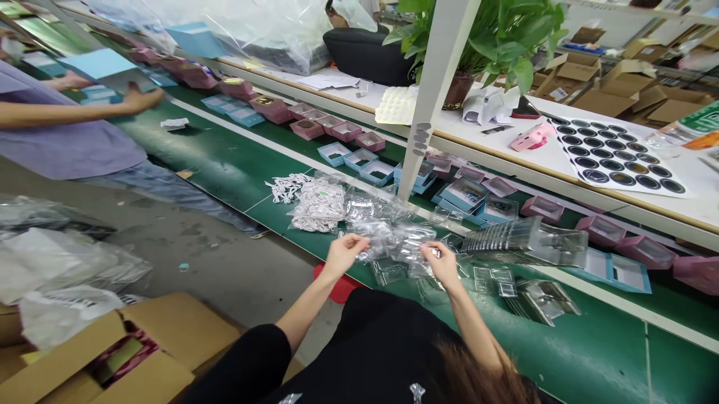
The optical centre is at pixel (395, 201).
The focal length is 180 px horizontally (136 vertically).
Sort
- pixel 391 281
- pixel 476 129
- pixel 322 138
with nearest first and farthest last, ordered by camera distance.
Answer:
1. pixel 476 129
2. pixel 391 281
3. pixel 322 138

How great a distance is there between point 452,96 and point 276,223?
85.2cm

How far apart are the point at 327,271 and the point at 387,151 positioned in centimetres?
89.3

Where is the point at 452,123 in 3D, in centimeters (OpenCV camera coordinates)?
(13.6, -24.8, 42.1)

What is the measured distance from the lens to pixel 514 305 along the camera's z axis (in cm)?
57.9

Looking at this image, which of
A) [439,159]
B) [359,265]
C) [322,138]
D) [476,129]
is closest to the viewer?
[476,129]

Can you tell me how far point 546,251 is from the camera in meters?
0.412

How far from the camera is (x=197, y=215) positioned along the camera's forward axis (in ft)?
6.040

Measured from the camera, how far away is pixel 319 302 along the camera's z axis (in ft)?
1.049

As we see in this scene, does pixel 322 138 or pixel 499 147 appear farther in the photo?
pixel 322 138

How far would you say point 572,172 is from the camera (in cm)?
35.7

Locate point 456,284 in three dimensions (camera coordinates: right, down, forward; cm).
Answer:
(12.1, 21.6, 34.7)

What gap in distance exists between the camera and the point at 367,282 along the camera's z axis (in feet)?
2.040

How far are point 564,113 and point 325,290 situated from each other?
0.818 m

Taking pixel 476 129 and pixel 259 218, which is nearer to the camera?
pixel 476 129

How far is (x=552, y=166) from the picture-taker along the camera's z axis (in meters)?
0.366

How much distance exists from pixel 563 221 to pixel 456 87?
83.8 centimetres

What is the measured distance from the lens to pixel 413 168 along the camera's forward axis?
1.676ft

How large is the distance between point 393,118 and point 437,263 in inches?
17.65

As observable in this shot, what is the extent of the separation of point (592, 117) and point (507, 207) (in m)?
0.433

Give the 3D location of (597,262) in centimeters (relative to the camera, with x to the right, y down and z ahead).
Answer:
(83.2, 33.3, 72.2)

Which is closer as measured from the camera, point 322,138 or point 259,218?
point 259,218

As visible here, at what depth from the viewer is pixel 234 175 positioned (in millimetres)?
873
